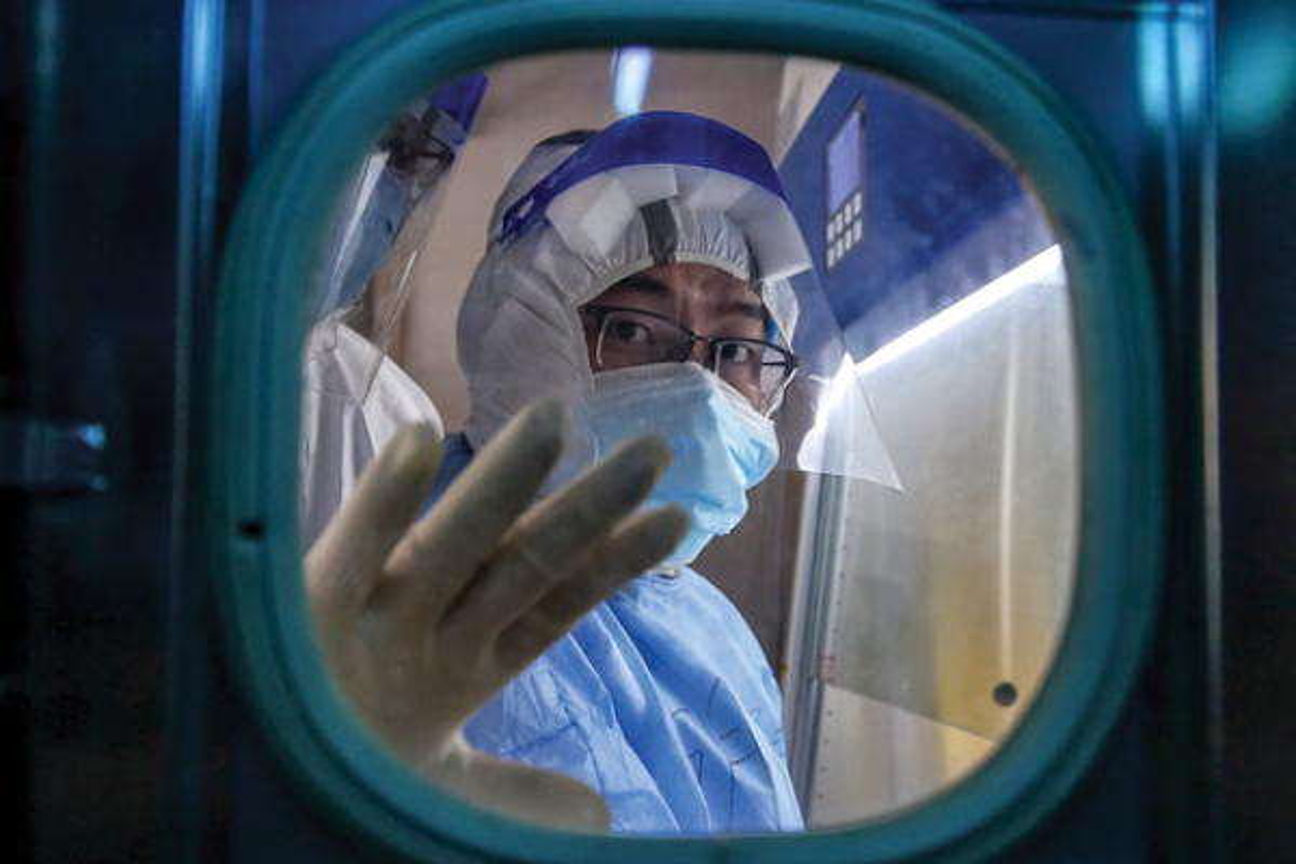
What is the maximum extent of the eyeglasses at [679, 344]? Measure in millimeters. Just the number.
134
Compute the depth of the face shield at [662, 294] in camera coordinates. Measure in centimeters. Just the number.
72.0
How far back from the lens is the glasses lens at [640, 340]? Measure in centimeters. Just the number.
70.7
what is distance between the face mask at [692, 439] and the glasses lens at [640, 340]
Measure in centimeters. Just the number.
7.7
